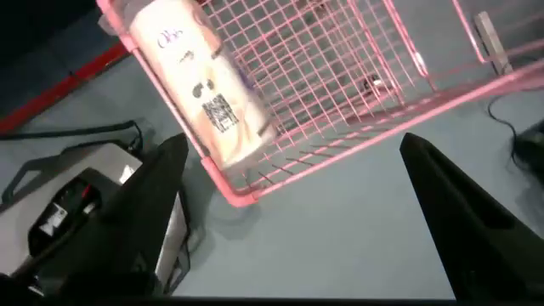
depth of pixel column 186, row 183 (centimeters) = 101.3
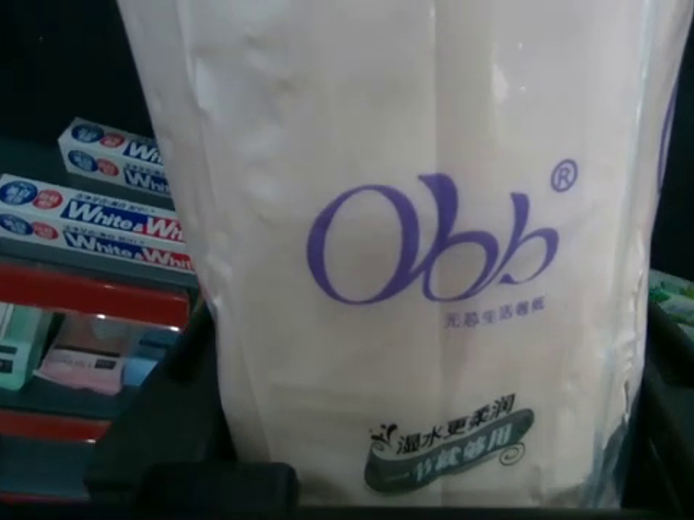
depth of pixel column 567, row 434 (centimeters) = 7.1
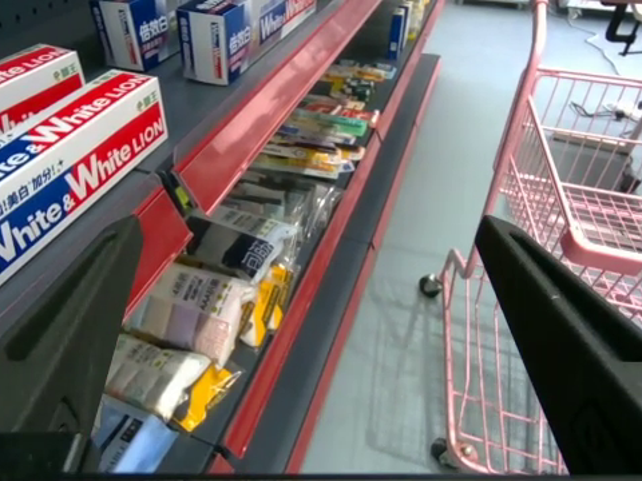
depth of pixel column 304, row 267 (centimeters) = 79.5
